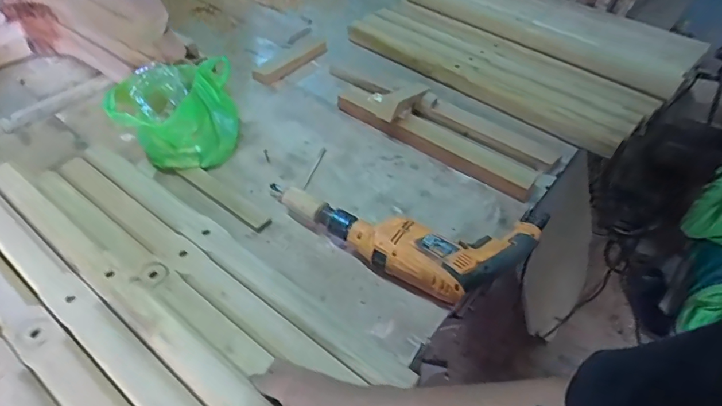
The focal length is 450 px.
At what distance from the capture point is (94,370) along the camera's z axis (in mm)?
465

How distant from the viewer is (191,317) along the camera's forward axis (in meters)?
0.548

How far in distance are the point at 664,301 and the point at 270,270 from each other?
131.3 cm

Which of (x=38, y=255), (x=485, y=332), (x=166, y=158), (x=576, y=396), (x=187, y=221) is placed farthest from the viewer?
(x=485, y=332)

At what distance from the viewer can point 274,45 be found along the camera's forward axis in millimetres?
1080

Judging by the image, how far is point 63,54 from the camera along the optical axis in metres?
1.025

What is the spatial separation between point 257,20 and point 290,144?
49.7 centimetres

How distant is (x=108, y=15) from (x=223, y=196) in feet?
1.168

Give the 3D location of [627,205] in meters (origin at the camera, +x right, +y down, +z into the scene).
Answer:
(0.990, 0.009, 1.708)

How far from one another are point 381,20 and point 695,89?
108.9 centimetres

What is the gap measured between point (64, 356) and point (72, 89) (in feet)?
2.181

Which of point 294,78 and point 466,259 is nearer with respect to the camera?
point 466,259

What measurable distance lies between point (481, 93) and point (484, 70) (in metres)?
0.056

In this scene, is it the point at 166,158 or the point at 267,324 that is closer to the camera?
the point at 267,324

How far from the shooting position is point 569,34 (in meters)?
1.012

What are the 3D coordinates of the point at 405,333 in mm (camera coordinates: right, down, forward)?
(58, 172, 592)

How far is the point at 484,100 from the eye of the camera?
95.5 centimetres

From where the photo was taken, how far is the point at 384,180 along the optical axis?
31.13 inches

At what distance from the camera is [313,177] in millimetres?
801

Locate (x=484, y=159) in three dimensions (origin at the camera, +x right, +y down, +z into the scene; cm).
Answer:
(22.1, -7.8, 81.2)

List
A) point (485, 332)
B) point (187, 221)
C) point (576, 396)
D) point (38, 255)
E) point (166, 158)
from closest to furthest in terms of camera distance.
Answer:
point (576, 396), point (38, 255), point (187, 221), point (166, 158), point (485, 332)

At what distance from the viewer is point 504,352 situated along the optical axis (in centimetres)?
136.3
